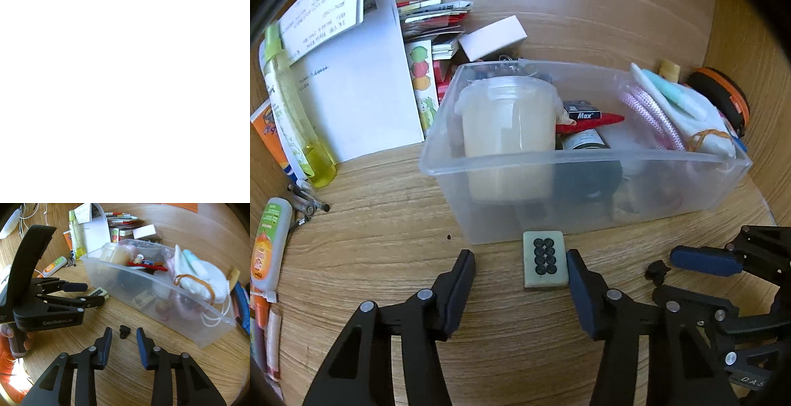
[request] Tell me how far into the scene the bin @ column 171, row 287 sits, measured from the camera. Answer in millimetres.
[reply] about 86 millimetres
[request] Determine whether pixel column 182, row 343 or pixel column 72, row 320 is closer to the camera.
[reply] pixel column 72, row 320
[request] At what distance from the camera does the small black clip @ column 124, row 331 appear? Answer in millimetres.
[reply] about 133 millimetres
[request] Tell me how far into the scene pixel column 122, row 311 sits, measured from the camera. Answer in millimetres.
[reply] about 163 millimetres
